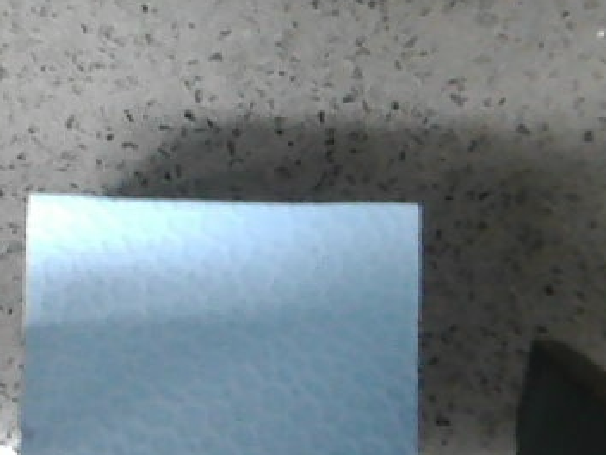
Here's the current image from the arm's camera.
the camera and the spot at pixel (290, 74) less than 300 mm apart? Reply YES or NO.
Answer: YES
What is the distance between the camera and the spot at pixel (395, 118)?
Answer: 192 mm
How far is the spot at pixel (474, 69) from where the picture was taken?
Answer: 195 mm
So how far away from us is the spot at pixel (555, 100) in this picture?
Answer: 196 mm
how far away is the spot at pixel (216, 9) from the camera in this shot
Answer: 188 mm
